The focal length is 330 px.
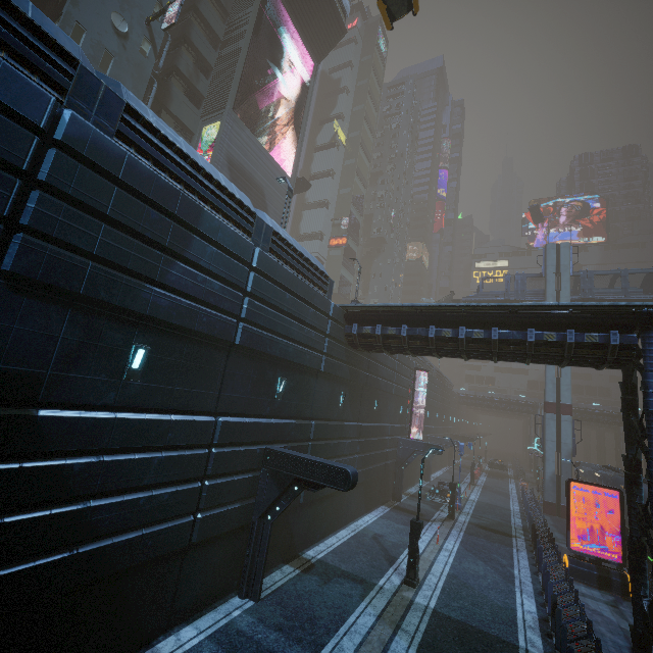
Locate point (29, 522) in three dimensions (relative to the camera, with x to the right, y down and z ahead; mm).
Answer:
(-5690, 3757, 6246)

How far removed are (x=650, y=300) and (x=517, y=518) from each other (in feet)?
79.5

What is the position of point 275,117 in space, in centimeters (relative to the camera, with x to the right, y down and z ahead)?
(-1067, -4410, 6900)

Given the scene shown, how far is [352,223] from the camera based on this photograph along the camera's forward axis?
2299 inches

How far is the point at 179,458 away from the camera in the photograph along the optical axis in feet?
29.8

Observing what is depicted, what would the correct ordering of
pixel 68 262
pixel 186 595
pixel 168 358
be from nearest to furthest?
pixel 68 262
pixel 168 358
pixel 186 595

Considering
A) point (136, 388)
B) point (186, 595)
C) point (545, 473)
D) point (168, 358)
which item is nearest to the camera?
point (136, 388)

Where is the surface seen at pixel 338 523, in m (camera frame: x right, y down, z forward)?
(0.66, 11.17, 18.47)

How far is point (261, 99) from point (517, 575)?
53.6m

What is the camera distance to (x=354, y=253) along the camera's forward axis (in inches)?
2343

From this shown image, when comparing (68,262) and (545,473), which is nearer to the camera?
(68,262)

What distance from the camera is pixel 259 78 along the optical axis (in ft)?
136

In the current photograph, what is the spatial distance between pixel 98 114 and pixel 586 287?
41694 mm

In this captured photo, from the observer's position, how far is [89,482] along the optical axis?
7.13 m

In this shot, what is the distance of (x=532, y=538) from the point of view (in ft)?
69.9

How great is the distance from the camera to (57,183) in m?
6.49

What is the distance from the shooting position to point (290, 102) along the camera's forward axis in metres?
36.0

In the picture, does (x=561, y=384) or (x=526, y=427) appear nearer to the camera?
(x=561, y=384)

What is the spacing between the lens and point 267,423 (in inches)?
489

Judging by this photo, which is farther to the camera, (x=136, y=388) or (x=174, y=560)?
(x=174, y=560)

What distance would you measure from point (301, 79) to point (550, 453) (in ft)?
152

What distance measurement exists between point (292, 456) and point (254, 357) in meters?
3.81

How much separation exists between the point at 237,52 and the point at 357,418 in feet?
97.3
